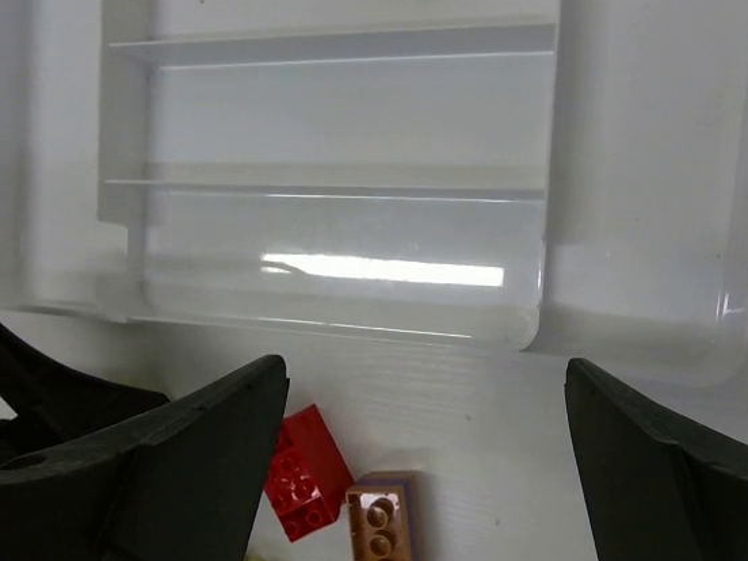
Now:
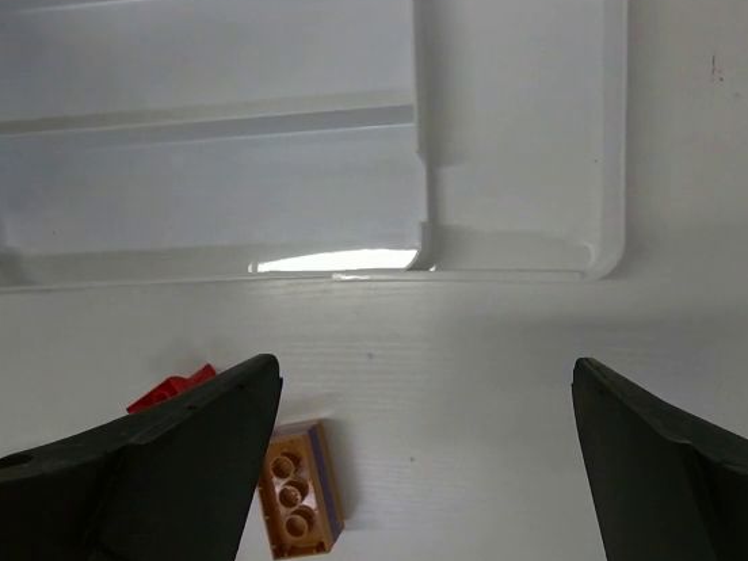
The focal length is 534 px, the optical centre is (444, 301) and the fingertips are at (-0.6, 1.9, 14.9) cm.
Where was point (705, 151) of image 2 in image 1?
out of view
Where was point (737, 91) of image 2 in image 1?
out of view
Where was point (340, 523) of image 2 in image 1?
out of view
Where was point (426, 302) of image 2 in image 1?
[529, 375]
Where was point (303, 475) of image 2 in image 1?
[395, 526]
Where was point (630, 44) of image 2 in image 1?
out of view
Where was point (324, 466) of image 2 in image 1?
[413, 518]
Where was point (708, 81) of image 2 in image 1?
out of view
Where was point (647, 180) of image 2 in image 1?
out of view
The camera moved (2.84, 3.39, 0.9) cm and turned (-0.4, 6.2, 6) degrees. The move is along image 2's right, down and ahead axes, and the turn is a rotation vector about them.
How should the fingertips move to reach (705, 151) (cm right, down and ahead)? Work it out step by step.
In image 1: out of view, so can't triangulate
Depth ≈ 26.8 cm
Right of the camera ≈ 13.3 cm
Down from the camera ≈ -7.6 cm
From the fingertips = (right, down, depth) − fingertips = (13.3, -7.6, 26.8) − (-0.6, 1.9, 14.9) = (13.9, -9.5, 11.9) cm
Between the fingers? no
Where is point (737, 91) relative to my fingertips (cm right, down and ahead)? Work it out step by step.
In image 1: out of view, so can't triangulate
Depth ≈ 26.4 cm
Right of the camera ≈ 14.7 cm
Down from the camera ≈ -10.5 cm
From the fingertips = (right, down, depth) − fingertips = (14.7, -10.5, 26.4) − (-0.6, 1.9, 14.9) = (15.3, -12.4, 11.5) cm
Between the fingers? no
